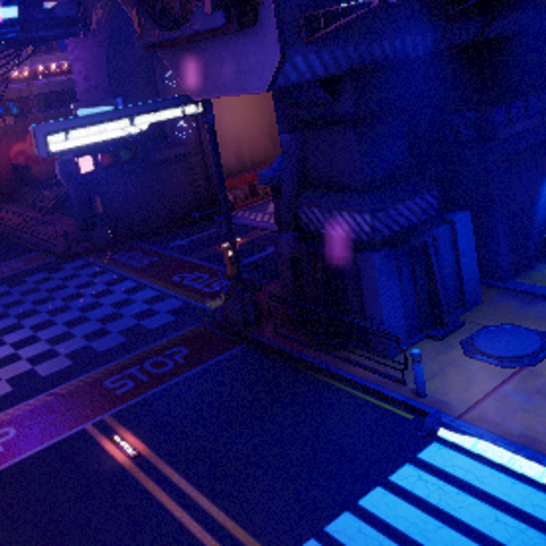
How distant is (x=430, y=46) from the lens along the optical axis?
16.3 m

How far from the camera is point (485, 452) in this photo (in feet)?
42.8

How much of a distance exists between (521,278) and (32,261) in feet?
76.2

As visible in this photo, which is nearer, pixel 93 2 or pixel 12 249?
pixel 93 2

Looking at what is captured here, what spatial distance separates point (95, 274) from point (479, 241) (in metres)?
16.5

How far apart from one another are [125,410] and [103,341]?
4773 millimetres

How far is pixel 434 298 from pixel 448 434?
4.51 metres

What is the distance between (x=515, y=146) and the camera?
18.9 metres

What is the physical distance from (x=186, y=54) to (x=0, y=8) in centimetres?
1693

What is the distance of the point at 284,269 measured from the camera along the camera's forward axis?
61.9 ft

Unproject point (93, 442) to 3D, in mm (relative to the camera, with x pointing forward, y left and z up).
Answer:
(15764, 4227, -3781)

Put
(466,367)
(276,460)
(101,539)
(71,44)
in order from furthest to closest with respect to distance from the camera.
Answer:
(71,44)
(466,367)
(276,460)
(101,539)

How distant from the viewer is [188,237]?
1236 inches

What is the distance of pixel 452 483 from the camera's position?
1257 centimetres

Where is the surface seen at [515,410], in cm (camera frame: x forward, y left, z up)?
(1392, -494, -265)

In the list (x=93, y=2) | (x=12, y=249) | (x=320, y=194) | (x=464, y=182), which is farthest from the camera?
(x=12, y=249)

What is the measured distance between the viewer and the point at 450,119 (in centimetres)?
1955

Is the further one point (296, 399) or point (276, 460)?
point (296, 399)

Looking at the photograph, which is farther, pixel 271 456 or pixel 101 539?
pixel 271 456

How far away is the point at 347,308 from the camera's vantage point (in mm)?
17460

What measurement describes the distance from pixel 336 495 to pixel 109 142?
997cm

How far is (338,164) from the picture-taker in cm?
1680

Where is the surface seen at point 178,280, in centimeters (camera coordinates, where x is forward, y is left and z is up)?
(2554, 379, -12)
